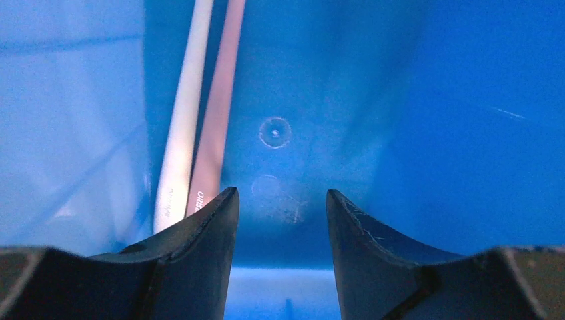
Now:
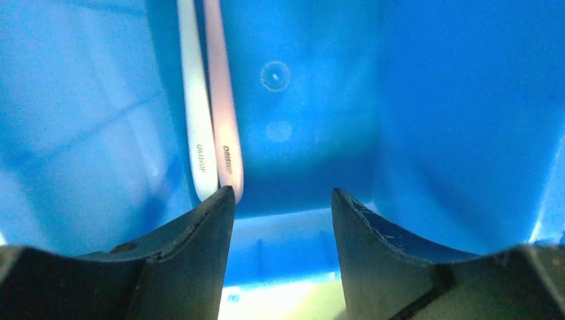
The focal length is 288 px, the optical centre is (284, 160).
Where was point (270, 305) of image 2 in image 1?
out of view
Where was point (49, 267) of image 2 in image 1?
on the gripper
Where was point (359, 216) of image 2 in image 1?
on the gripper
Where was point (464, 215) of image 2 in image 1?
out of view
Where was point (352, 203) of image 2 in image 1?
on the gripper
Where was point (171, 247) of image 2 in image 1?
on the gripper
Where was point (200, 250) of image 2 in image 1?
on the gripper
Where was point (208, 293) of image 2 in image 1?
on the gripper
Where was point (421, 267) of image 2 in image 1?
on the gripper
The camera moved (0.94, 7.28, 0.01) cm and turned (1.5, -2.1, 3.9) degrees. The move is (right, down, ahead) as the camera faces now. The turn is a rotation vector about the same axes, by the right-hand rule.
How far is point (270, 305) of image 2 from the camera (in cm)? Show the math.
Same point in image 1: out of view, so can't triangulate
Depth by eye ≈ 24.3 cm
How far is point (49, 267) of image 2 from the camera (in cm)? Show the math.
Same point in image 1: it moves with the camera, so can't triangulate
Depth by eye ≈ 3.8 cm
